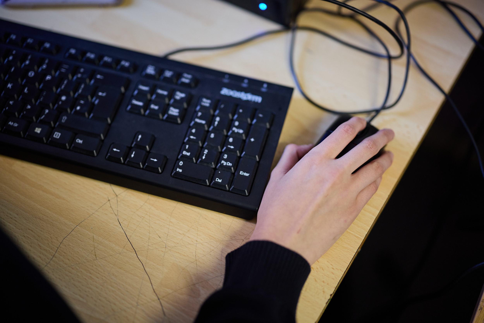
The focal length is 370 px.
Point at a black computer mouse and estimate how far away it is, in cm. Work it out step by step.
Location: (354, 141)
Edge pixels: (329, 126), (383, 151)
Size in pixels = sqrt((383 - 329)^2 + (151 - 126)^2) = 60 px
True size ≈ 6.0 cm
Depth = focal length * true size / size in pixels = 370 * 6.0 / 60 = 37.0 cm
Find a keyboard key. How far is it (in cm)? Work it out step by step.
Location: (83, 125)
Edge pixels: (58, 120), (107, 131)
Size in pixels = sqrt((107 - 58)^2 + (131 - 120)^2) = 50 px
True size ≈ 5.0 cm
Depth = focal length * true size / size in pixels = 370 * 5.0 / 50 = 37.0 cm
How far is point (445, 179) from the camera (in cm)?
42.3
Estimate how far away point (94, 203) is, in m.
0.371
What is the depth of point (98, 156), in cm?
36.7
